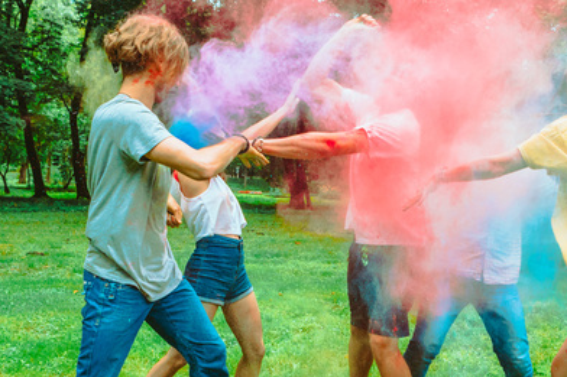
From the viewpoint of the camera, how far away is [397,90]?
12.8ft

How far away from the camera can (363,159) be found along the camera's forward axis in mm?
3465

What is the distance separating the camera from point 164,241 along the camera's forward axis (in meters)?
3.17

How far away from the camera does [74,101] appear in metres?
29.2

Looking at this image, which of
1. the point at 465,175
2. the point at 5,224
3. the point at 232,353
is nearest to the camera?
the point at 465,175

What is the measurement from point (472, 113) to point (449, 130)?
0.74 feet

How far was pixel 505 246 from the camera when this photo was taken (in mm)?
3874

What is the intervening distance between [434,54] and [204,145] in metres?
1.61

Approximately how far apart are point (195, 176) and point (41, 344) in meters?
3.85

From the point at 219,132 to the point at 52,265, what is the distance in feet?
25.9

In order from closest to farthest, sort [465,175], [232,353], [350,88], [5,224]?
[465,175]
[350,88]
[232,353]
[5,224]

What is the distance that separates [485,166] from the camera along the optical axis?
297cm

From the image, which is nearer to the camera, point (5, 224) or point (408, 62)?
point (408, 62)

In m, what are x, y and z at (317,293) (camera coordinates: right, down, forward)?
(0.47, 1.46, 8.51)

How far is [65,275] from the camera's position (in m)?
9.89

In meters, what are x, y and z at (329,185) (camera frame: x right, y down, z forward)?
(0.43, -0.02, 5.80)

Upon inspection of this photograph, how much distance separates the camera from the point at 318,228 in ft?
62.2

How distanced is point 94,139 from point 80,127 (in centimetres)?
3688

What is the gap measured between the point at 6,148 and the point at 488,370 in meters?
37.7

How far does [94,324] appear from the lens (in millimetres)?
2915

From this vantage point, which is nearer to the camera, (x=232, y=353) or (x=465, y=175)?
(x=465, y=175)

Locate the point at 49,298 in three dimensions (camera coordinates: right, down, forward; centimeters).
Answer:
(-293, 140, 801)

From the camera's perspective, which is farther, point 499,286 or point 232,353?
point 232,353
